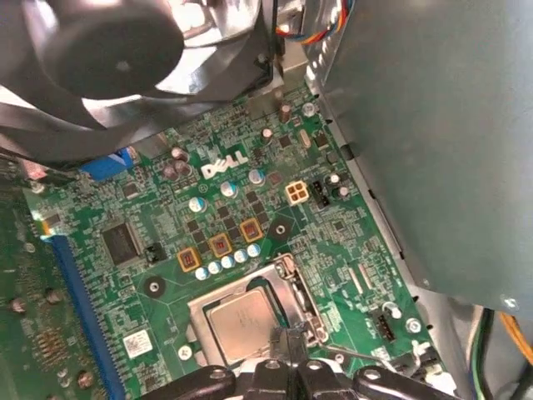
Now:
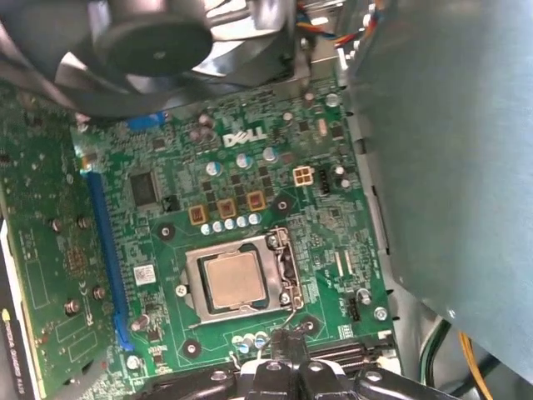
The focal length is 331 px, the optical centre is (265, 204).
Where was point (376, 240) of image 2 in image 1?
[387, 246]
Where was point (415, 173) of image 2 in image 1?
[426, 158]
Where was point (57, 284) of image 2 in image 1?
[28, 381]
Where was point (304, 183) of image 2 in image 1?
[299, 200]
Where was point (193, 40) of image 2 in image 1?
[160, 40]
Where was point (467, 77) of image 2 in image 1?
[489, 20]
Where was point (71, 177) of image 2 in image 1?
[31, 245]
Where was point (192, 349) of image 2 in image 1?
out of view
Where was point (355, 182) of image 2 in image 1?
[352, 189]
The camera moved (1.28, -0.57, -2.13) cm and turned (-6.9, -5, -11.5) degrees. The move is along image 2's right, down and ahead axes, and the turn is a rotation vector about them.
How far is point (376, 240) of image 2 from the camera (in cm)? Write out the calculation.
Same point in image 1: (387, 246)
Lens distortion: small
With the camera's turn undone = (387, 246) rotated by (6.9, 5, 11.5) degrees = (412, 234)
Disparity in x = 412 - 376 = 36 px
Pixels from centre = 412 - 265 = 147 px
Depth = (focal length * move right - pixels from centre * move ahead) / disparity = (331 * 1.28 - 147 * (-2.13)) / 36 = (423.68 - (-313.11)) / 36 = 736.79 / 36 = 20.5 cm
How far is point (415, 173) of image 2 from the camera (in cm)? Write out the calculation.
Same point in image 1: (426, 158)
Lens distortion: small
With the camera's turn undone = (426, 158) rotated by (6.9, 5, 11.5) degrees = (477, 152)
Disparity in x = 477 - 415 = 62 px
Pixels from centre = 477 - 265 = 212 px
Depth = (focal length * move right - pixels from centre * move ahead) / disparity = (331 * 1.28 - 212 * (-2.13)) / 62 = (423.68 - (-451.56)) / 62 = 875.24 / 62 = 14.1 cm
